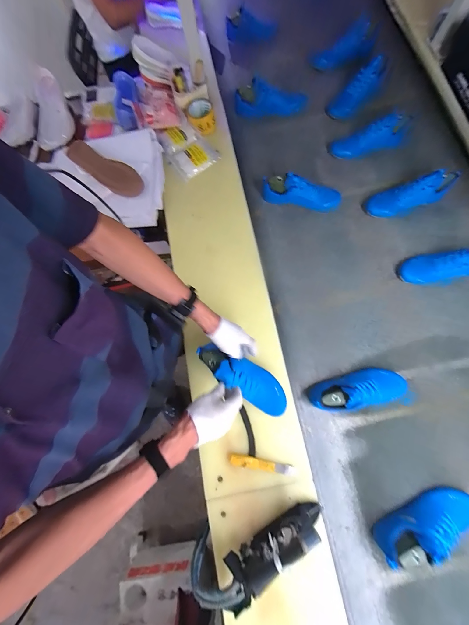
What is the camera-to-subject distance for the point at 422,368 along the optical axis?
69.1cm

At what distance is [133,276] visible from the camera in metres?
0.44

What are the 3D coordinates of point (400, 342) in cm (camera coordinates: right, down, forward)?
(48.5, 8.7, 70.8)

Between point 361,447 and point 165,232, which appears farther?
point 165,232

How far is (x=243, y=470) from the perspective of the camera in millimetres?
605

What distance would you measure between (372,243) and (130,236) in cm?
72.3

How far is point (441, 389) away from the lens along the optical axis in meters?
0.67

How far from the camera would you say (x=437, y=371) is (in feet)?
2.25

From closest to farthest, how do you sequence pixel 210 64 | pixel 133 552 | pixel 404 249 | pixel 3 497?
1. pixel 3 497
2. pixel 404 249
3. pixel 210 64
4. pixel 133 552

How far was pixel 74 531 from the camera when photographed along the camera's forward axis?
12.08 inches

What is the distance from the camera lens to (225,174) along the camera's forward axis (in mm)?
806

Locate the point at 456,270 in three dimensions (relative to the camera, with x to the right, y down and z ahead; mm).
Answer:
(631, -120, 689)

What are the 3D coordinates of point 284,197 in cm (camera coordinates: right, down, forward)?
(16.8, -38.2, 80.7)

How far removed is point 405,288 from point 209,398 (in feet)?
2.23

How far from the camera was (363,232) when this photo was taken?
2.586 feet

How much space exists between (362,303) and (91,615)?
188.6cm

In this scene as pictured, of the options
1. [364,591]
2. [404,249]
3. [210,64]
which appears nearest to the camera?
[364,591]

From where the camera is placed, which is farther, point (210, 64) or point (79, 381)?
point (210, 64)

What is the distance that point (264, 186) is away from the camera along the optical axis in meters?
0.80

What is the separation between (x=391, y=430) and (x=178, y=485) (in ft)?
3.71

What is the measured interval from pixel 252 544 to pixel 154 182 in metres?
1.02

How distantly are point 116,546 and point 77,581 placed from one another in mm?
230

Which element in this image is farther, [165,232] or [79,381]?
[165,232]
